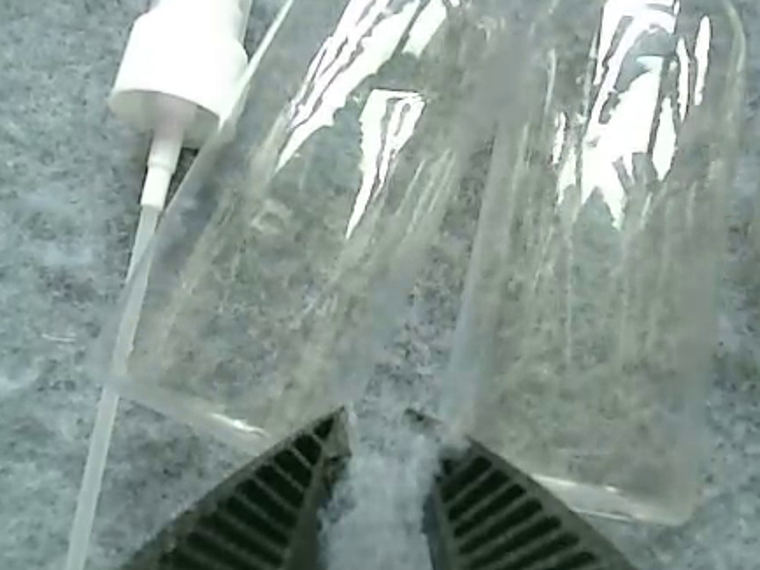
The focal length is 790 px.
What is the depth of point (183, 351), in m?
0.150
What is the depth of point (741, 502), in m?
0.147
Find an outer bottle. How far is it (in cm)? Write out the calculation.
Location: (297, 228)
Endpoints: (243, 113), (442, 210)
Size in the image = sqrt((442 - 243)^2 + (210 - 113)^2) = 221 px
Real size: about 4.4 cm
Depth = focal length * real size / size in the image = 790 * 4.4 / 221 = 15.7 cm
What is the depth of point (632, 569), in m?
0.097
